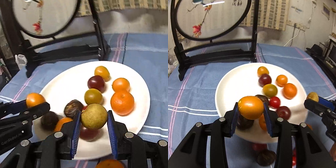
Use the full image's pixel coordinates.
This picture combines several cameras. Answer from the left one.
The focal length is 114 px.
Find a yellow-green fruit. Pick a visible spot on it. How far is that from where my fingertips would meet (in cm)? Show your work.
Where the fingertips would meet: at (95, 115), depth ≈ 12.9 cm
Yellow-green fruit: at (94, 116), depth ≈ 10.5 cm
Ahead = object depth − fingertip depth = 10.5 − 12.9 = -2.4 cm
Right of the fingertips ≈ -0.1 cm
Down from the fingertips ≈ -0.6 cm
Distance = √(ahead² + right² + down²) = √((-2.4)² + (-0.1)² + (-0.6)²) = 2.5 cm
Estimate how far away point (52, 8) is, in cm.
28.9
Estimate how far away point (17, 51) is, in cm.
123.6
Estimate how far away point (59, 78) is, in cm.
31.2
